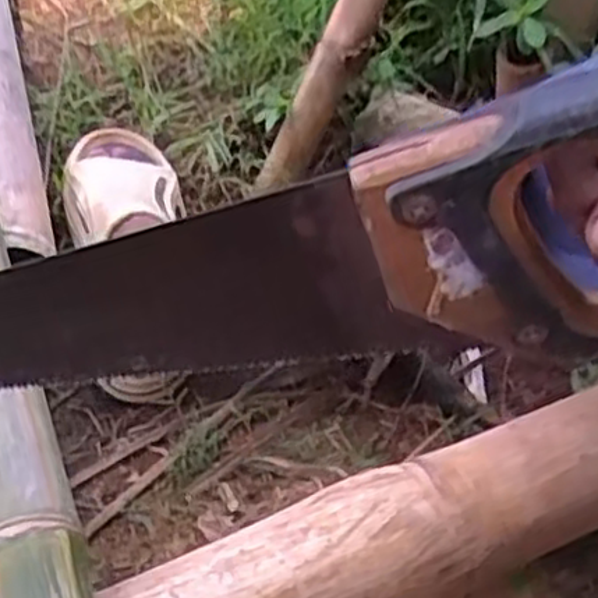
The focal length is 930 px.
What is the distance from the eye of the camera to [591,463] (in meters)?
0.618

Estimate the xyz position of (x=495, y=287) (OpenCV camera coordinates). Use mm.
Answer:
(76, -3, 382)

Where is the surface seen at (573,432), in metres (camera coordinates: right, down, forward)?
(0.179, 0.089, 0.631)

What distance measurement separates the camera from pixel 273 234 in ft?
1.265

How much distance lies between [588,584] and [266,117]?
0.487 meters

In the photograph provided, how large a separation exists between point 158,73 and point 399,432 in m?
0.453

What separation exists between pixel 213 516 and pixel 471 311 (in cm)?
39.4

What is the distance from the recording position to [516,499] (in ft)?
1.955

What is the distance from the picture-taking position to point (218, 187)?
898mm

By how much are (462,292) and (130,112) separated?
25.10 inches

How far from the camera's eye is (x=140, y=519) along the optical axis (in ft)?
2.401

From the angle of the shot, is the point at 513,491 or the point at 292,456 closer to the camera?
the point at 513,491

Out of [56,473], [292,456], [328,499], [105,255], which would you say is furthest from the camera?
[292,456]

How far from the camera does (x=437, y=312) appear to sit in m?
0.398

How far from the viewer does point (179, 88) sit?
955 millimetres

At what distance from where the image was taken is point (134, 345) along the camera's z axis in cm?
41.9

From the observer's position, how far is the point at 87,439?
0.786 meters

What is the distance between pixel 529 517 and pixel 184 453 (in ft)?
0.950

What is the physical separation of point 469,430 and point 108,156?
0.403 meters

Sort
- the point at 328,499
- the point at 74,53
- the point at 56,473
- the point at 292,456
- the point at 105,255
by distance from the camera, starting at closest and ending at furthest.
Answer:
1. the point at 105,255
2. the point at 56,473
3. the point at 328,499
4. the point at 292,456
5. the point at 74,53

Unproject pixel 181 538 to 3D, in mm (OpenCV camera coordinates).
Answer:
(-92, 190, 721)

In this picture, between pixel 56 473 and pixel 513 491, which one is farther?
pixel 513 491
